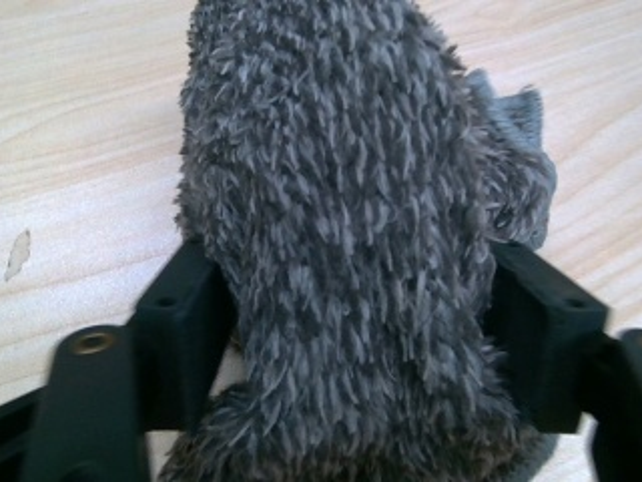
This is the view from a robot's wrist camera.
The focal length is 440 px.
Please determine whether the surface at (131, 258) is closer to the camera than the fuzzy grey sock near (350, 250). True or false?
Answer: false
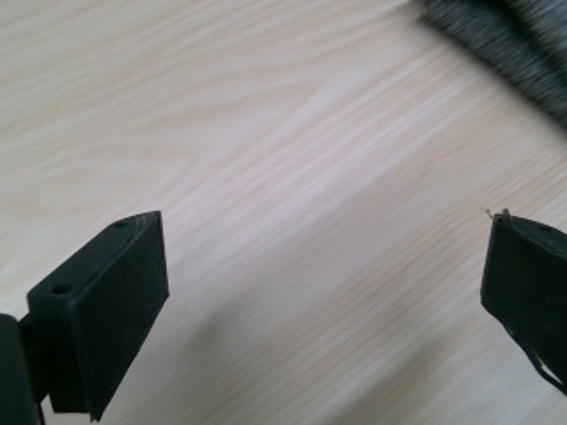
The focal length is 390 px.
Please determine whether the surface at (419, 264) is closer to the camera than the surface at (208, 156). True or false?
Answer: true
